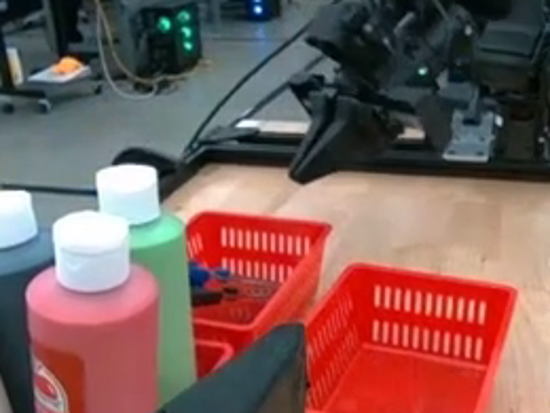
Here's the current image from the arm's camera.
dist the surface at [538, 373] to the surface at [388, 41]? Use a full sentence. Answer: The segment joining the surface at [538, 373] and the surface at [388, 41] has a length of 11.0 inches.
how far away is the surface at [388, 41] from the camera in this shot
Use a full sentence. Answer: The distance from the camera to the surface at [388, 41] comes out to 21.2 inches.
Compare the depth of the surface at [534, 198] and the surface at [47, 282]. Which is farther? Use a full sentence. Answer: Given the surface at [534, 198] and the surface at [47, 282], the farther one from the lens is the surface at [534, 198].
